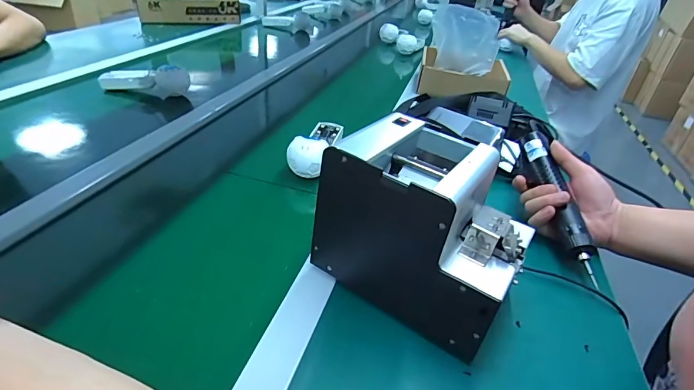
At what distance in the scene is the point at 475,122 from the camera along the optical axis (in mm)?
665

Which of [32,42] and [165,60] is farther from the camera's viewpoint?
[165,60]

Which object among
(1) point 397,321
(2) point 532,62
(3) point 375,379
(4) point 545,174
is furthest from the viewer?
(2) point 532,62

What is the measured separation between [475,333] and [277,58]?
1.444m

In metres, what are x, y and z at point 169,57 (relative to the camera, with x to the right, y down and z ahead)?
(-0.594, -0.460, 1.342)

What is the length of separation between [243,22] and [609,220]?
1.347m

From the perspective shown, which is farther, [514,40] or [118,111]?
[514,40]

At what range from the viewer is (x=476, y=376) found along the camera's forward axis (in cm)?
34.5

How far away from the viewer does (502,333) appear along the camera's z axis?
38.8cm

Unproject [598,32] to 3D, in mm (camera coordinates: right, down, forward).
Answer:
(746, -481, 1188)

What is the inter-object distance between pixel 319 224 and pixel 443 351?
16.4 centimetres

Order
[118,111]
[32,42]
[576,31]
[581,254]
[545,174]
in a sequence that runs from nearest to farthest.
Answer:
[581,254]
[545,174]
[118,111]
[32,42]
[576,31]

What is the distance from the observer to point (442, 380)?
33.9cm

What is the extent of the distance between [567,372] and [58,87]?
94.4cm

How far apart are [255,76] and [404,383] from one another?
1.459 meters

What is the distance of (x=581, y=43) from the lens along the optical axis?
48.18 inches

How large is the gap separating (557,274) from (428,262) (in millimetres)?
211

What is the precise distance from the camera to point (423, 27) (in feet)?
5.749

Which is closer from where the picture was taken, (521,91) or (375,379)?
(375,379)

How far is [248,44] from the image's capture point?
151.3 centimetres

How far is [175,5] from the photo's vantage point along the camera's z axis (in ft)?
4.298

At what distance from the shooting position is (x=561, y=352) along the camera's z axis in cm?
38.1

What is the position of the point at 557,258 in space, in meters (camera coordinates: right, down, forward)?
(0.255, 0.078, 0.487)
